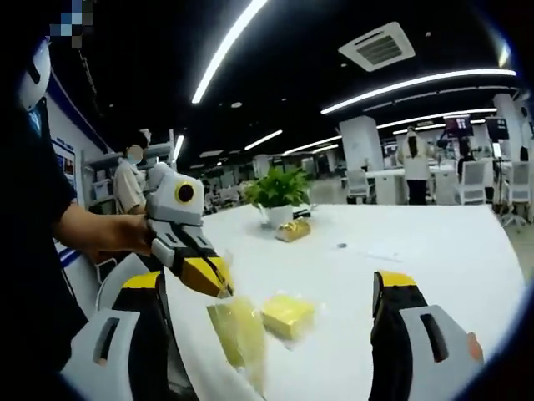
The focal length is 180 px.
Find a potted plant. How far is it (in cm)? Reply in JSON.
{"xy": [280, 191], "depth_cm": 94.2}
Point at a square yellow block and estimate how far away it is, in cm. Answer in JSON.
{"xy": [288, 317], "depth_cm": 28.1}
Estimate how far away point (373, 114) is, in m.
4.736
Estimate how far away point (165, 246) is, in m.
0.160
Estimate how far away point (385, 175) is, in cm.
269.6
